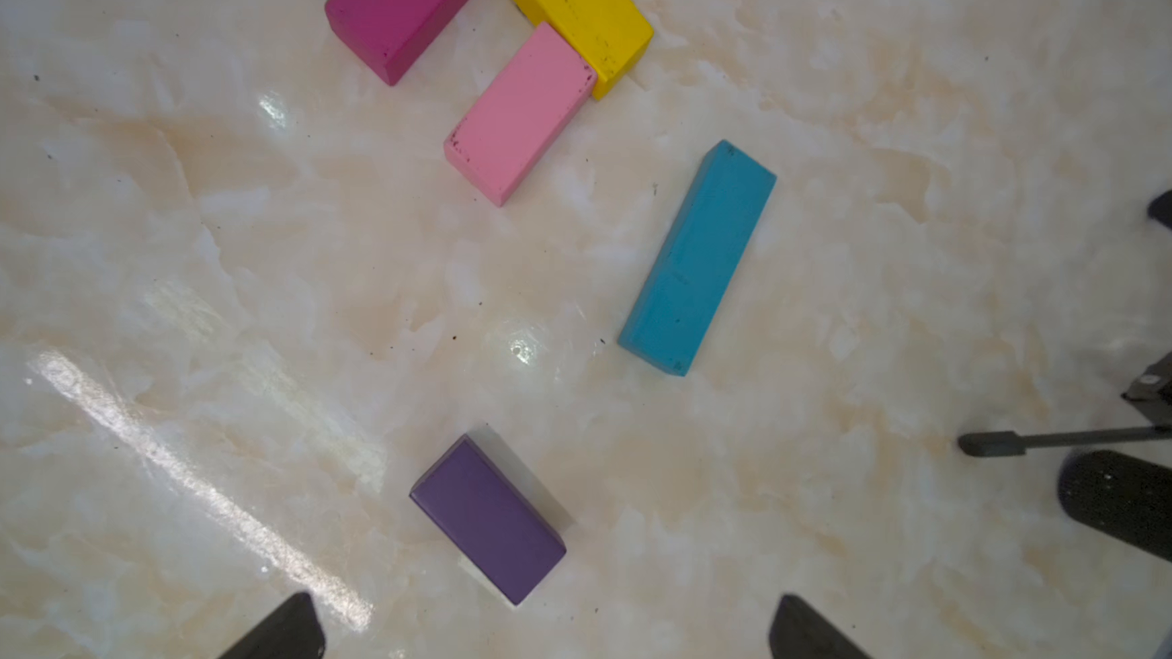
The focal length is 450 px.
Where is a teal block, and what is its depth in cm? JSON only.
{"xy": [697, 257], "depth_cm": 19.1}
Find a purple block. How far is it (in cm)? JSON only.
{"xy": [486, 517], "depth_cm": 17.9}
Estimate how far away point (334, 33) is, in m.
0.18
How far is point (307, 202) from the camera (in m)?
0.18
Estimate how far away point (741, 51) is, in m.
0.21
